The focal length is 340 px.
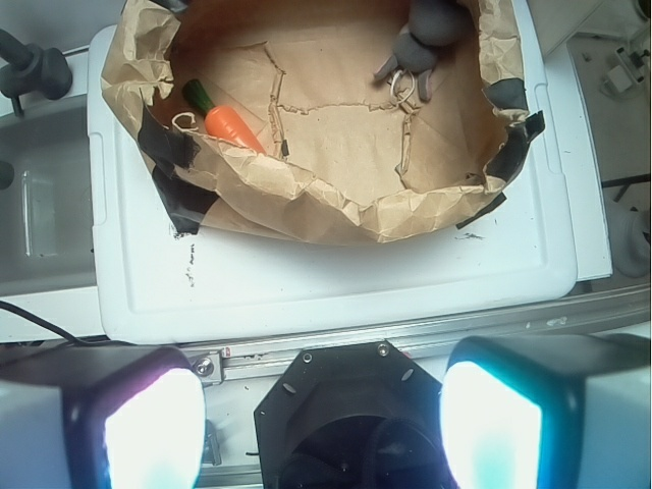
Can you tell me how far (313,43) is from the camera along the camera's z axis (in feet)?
0.970

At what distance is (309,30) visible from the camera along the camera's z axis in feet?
0.969

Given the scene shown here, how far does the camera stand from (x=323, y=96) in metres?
0.293

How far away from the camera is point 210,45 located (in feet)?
0.963

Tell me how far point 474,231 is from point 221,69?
0.879ft

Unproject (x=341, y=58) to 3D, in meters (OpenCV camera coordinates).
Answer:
(0.029, -0.171, 0.295)

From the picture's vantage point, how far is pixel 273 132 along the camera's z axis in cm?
29.1

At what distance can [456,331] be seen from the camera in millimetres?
292

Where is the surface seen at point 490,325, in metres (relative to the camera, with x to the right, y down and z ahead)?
(0.160, 0.067, 0.292)

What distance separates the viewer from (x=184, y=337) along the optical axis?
290mm

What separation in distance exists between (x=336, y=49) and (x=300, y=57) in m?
0.034

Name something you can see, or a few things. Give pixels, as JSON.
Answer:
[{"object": "flat white plastic bench", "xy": [336, 280]}, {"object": "basin", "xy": [336, 203]}]

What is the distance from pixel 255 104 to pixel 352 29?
0.372 feet

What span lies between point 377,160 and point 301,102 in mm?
85

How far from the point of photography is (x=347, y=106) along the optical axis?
293 millimetres
